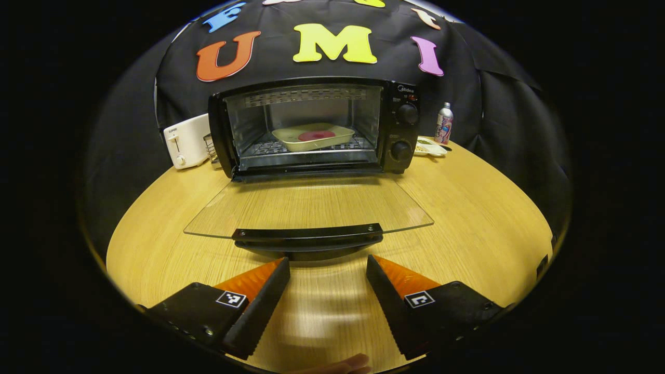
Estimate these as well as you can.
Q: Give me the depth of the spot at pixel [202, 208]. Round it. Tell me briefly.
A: Depth: 22 cm.
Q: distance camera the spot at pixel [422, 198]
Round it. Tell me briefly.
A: 24 cm from the camera.
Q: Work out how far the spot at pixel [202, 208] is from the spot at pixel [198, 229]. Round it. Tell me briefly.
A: Around 6 cm.
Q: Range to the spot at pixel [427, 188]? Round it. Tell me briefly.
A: Depth: 26 cm.
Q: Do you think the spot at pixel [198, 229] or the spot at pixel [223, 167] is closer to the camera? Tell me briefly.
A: The spot at pixel [198, 229], it seems.
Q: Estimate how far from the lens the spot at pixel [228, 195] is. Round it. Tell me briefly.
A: Maybe 25 cm.
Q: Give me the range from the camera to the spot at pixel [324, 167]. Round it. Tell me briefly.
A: Roughly 26 cm.
